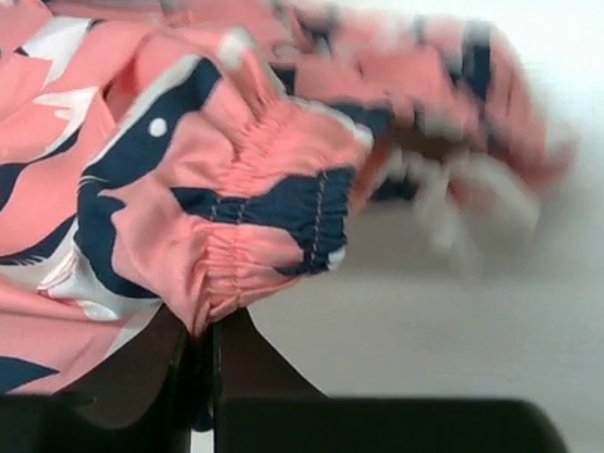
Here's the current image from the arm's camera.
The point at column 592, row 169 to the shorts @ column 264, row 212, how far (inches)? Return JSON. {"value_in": 12.2}
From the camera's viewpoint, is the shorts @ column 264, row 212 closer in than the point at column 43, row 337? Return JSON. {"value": true}
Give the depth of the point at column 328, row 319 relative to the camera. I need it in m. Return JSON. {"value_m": 0.440}
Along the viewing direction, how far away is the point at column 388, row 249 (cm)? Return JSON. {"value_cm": 41.9}
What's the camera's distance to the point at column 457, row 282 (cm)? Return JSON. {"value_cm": 40.2}
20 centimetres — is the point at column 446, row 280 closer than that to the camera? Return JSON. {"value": false}
